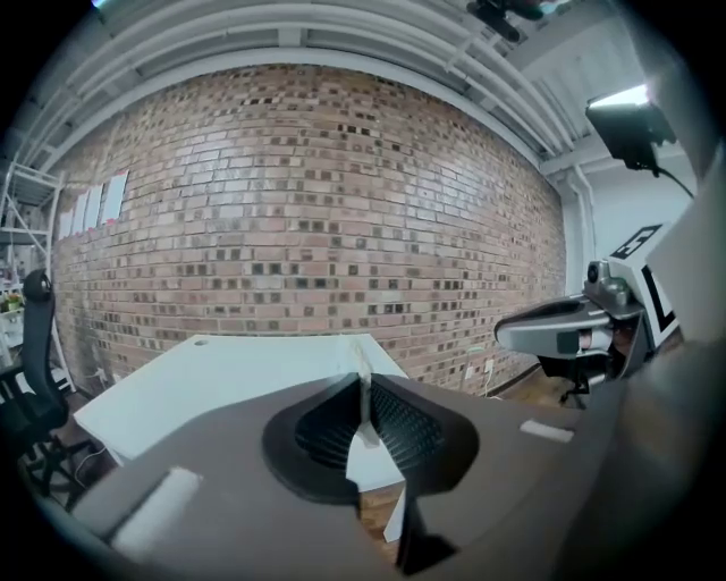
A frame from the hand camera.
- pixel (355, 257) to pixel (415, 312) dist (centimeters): 41
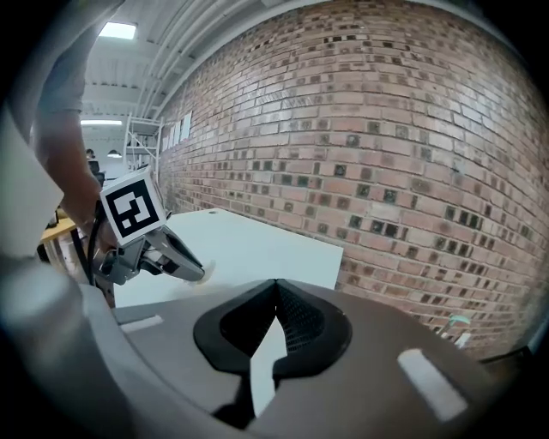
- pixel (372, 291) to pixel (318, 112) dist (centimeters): 79
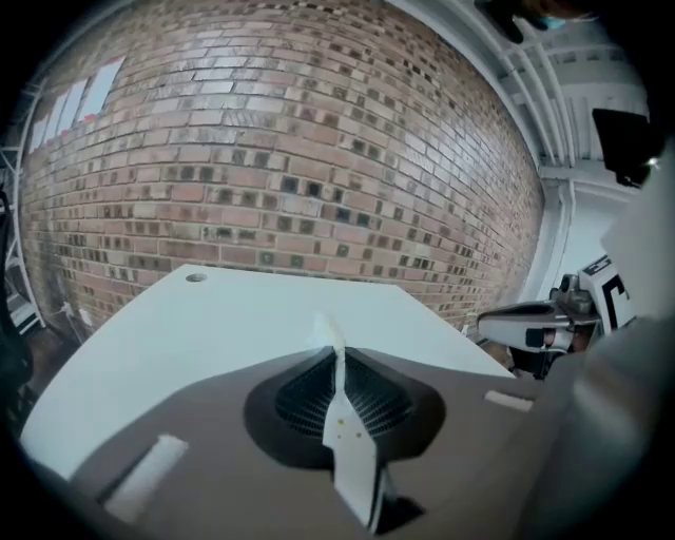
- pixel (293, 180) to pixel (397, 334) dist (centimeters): 50
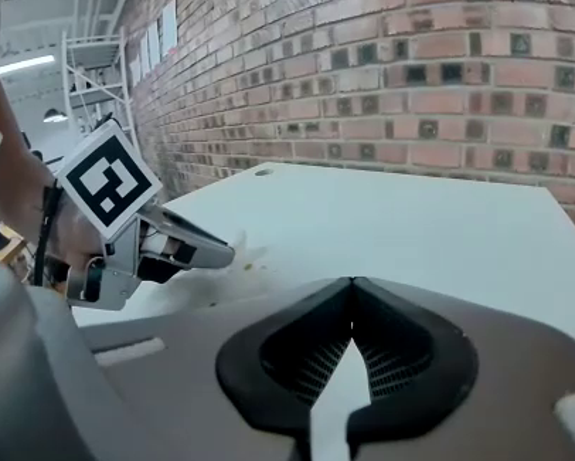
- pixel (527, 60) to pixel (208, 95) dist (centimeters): 108
